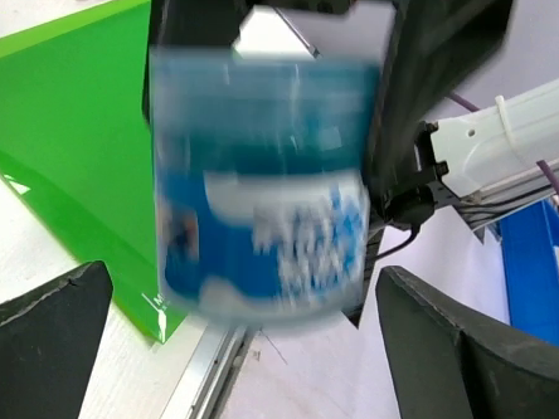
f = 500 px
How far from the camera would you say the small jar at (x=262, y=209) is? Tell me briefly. Somewhere near 11.9 cm.
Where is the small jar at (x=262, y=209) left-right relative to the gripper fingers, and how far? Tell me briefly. 0.6 cm to the right.
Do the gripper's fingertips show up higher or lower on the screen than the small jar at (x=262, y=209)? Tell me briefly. In the frame, the gripper's fingertips appear lower than the small jar at (x=262, y=209).
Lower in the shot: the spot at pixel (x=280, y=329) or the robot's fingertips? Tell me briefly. The spot at pixel (x=280, y=329) is lower in the shot.
